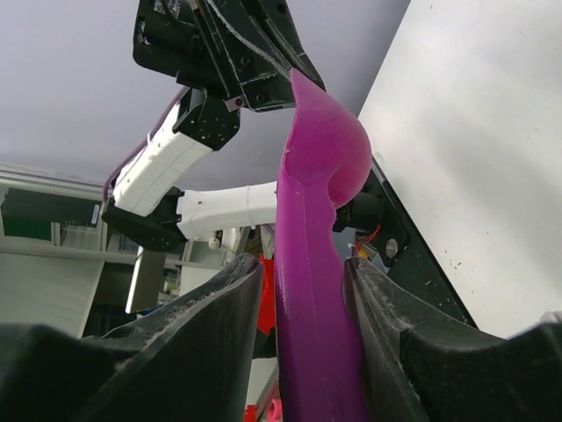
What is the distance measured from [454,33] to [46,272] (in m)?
3.311

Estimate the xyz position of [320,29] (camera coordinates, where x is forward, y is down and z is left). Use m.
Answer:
(0.719, -0.348, -0.078)

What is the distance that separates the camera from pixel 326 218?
0.140 m

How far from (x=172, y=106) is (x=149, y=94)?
1.092 feet

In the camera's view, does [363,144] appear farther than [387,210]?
No

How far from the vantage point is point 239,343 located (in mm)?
113

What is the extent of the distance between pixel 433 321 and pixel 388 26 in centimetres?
77.9

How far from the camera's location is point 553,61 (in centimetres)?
36.3

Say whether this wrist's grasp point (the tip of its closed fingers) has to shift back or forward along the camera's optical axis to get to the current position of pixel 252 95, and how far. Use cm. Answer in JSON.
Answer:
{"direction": "forward", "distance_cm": 15.3}

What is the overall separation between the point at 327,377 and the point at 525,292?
35.2cm

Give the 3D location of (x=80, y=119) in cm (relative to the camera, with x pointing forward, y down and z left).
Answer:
(77.3, -18.1, 39.4)

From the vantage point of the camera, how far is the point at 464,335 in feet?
0.214

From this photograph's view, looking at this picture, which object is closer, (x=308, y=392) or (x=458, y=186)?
(x=308, y=392)

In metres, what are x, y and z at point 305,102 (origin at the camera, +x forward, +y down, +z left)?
(0.187, -0.054, -0.012)

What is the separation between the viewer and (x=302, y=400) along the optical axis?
0.301 feet

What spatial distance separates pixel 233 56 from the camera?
0.954 feet

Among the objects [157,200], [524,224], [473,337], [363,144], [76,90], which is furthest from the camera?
[76,90]

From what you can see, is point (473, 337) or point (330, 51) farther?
point (330, 51)

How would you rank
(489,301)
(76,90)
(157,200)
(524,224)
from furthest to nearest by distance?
(76,90) > (157,200) > (489,301) > (524,224)

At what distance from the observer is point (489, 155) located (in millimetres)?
427

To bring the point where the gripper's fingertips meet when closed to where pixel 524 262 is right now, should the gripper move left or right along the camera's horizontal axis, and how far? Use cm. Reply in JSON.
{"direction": "right", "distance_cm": 23.8}

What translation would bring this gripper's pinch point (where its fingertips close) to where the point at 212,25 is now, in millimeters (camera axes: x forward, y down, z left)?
(138, -156, 60)

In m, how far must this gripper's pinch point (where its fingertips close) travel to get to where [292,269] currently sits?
0.031

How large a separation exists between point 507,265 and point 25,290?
10.956ft

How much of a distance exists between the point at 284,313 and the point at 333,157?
3.30 inches

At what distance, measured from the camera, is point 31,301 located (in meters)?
2.882

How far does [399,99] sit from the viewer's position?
2.091ft
